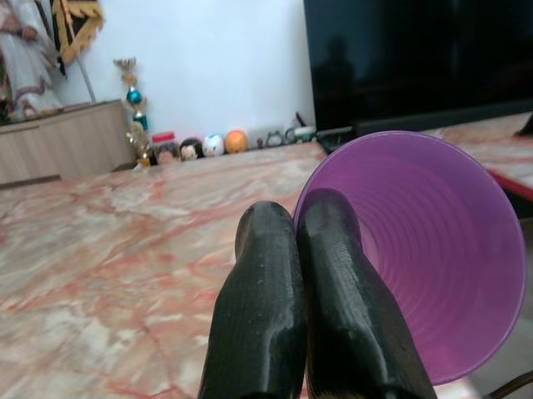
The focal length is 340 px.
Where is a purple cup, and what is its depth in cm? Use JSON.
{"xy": [443, 238], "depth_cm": 12.7}
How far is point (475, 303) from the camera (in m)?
0.107
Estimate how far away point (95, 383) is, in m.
0.268
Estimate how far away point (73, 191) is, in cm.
82.5
